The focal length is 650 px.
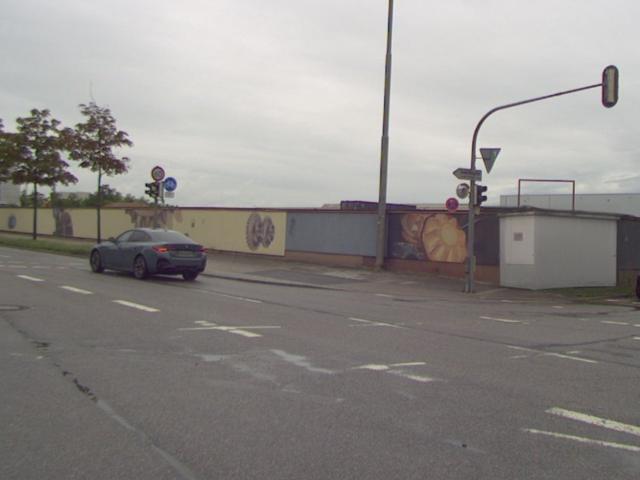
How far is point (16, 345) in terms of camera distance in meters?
7.55

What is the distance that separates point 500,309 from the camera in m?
15.2

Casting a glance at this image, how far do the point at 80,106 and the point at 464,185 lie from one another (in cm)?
1989

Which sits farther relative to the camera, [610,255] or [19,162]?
[19,162]

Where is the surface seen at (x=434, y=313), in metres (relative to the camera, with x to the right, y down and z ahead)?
(2.37, 1.46, 13.47)

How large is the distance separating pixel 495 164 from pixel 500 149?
1.60 feet

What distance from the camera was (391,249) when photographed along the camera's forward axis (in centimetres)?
2530

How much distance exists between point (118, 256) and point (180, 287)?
445 centimetres

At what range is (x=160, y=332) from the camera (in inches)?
354

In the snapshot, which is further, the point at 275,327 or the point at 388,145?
the point at 388,145

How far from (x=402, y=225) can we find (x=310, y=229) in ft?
17.4

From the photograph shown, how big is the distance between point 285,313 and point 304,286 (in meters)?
7.22

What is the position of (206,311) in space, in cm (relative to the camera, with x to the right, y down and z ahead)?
(-202, 123, 1186)

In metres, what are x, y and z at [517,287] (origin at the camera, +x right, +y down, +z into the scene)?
(6.44, 1.50, 21.10)

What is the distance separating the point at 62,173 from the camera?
3745 cm

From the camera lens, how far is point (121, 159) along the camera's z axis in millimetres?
29961

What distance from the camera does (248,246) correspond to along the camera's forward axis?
106 feet

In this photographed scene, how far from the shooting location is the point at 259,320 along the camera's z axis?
1093 cm

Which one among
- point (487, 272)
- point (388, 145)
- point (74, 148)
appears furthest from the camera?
point (74, 148)

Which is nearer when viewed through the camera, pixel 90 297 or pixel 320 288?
pixel 90 297

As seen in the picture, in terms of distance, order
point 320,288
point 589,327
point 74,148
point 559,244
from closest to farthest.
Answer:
1. point 589,327
2. point 320,288
3. point 559,244
4. point 74,148

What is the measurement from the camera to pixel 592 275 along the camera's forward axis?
21.3m

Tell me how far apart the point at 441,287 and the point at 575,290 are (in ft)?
14.4
